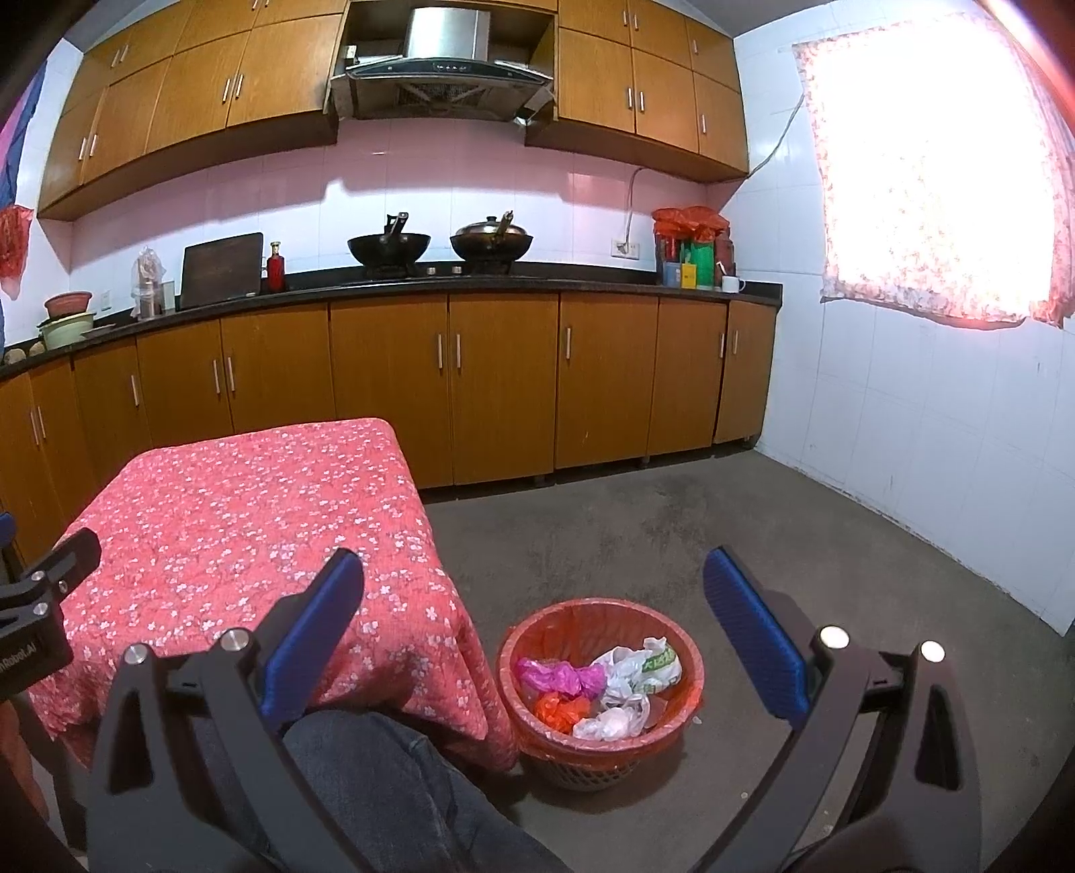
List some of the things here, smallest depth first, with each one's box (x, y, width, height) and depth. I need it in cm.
red floral tablecloth: [30, 419, 487, 351], 33.3 cm
white plastic bag: [572, 694, 78, 47], 43.8 cm
orange plastic bag: [534, 692, 58, 42], 45.1 cm
white plastic bag: [593, 637, 89, 71], 48.9 cm
purple plastic bag: [515, 658, 91, 42], 49.3 cm
red plastic basket: [497, 598, 207, 192], 62.1 cm
black wok: [348, 212, 83, 56], 127.8 cm
black cutting board: [179, 232, 84, 78], 129.3 cm
red bottle: [266, 242, 20, 50], 137.1 cm
black wok: [451, 211, 82, 53], 138.8 cm
orange plastic bag: [652, 205, 78, 37], 178.2 cm

